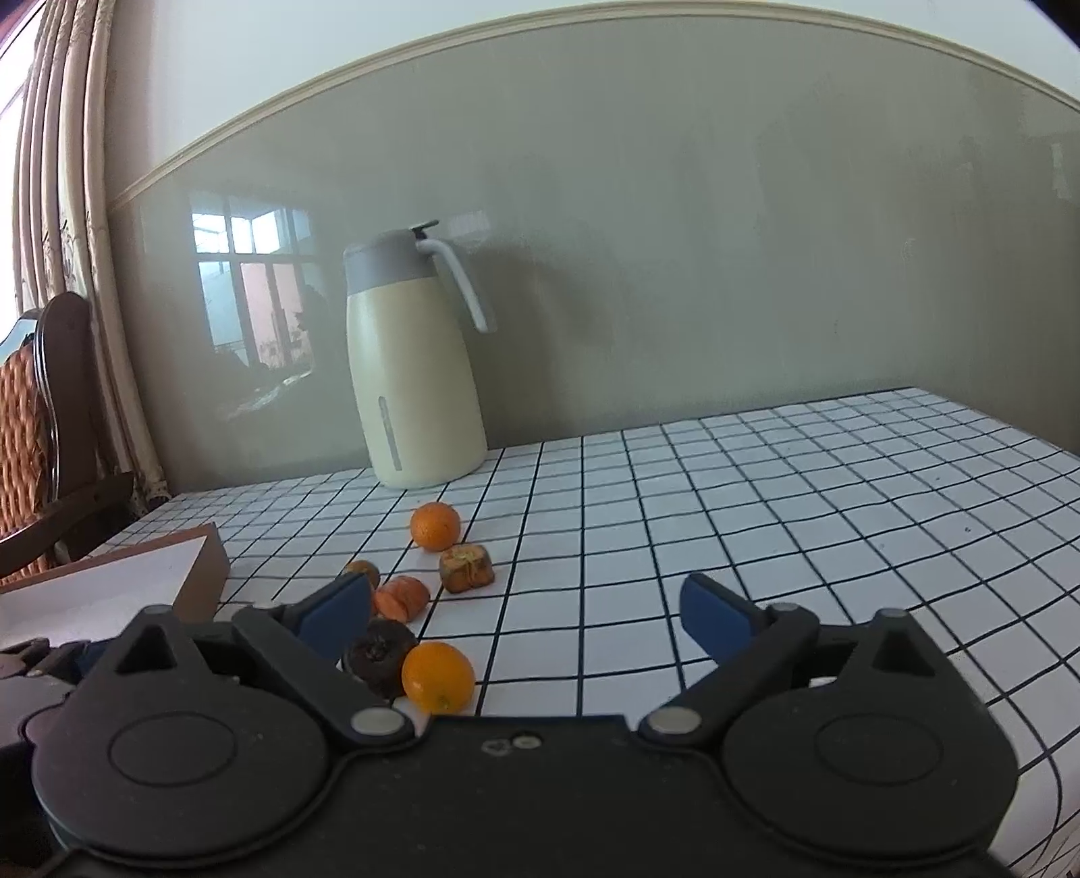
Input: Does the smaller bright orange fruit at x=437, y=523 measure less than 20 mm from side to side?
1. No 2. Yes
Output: 1
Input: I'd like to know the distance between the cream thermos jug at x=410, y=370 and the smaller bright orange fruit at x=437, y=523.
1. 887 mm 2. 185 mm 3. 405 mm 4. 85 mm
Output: 2
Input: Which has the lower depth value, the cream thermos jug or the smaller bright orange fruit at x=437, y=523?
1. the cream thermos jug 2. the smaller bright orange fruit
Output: 2
